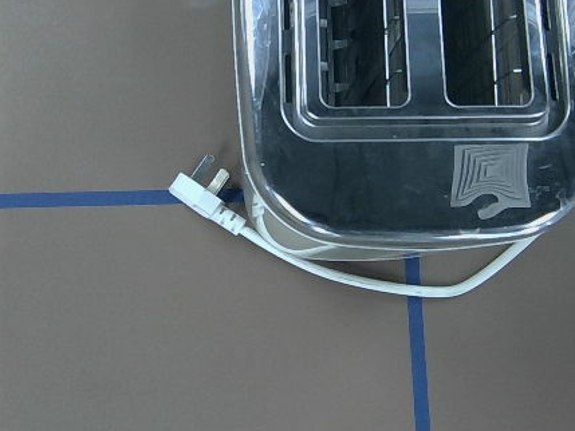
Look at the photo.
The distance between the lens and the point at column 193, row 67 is 43.7 centimetres.
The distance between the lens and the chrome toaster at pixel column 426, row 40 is 25.8 centimetres.
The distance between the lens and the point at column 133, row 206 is 42.4 centimetres.
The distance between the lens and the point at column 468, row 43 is 32.1 centimetres.
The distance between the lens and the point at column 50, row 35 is 43.3 centimetres.
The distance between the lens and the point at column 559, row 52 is 26.2 centimetres.
